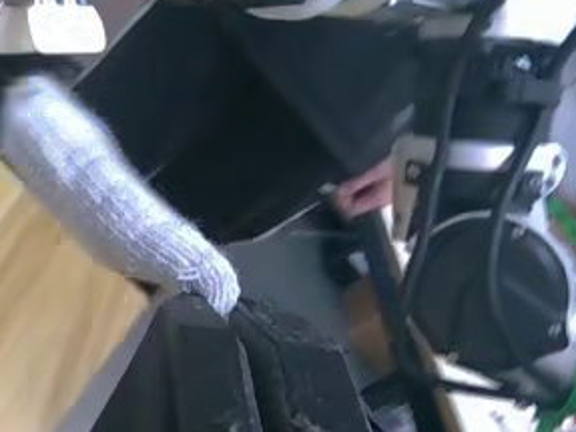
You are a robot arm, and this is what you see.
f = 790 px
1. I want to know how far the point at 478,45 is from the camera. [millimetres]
306
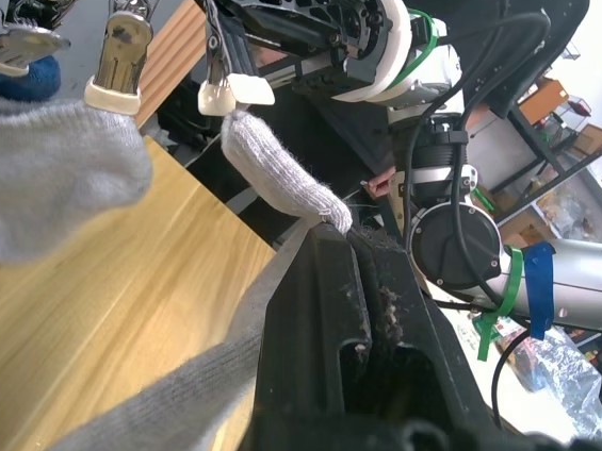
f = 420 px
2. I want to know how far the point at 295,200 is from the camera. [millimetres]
93
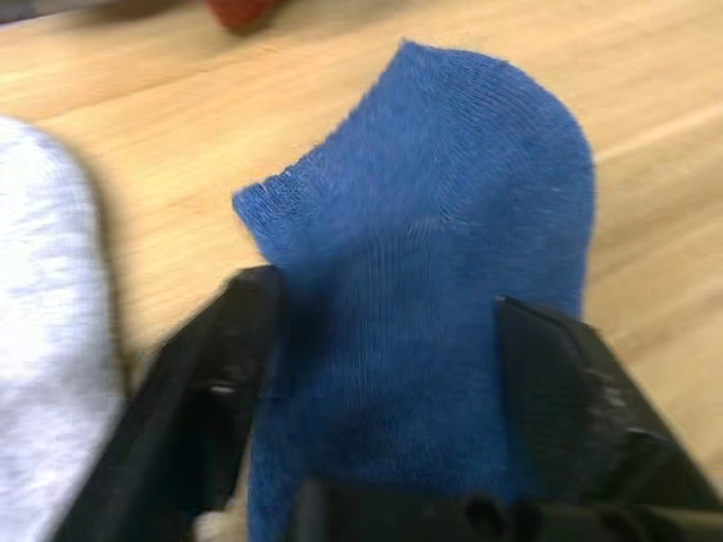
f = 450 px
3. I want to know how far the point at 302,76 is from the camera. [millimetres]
153
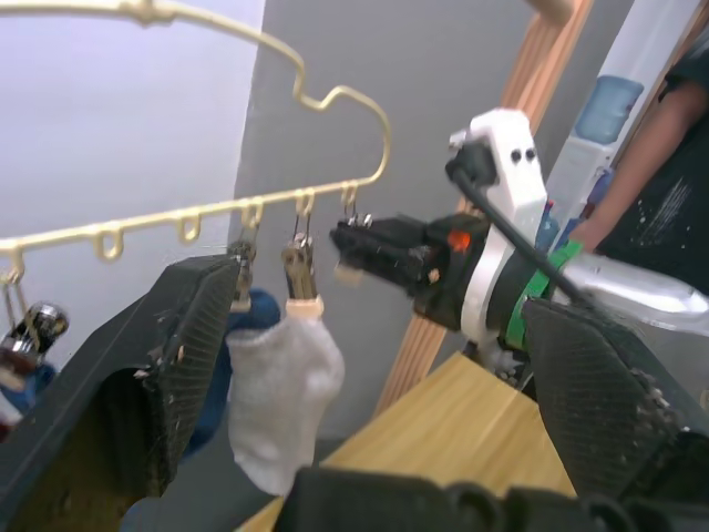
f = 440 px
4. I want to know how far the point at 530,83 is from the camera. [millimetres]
473
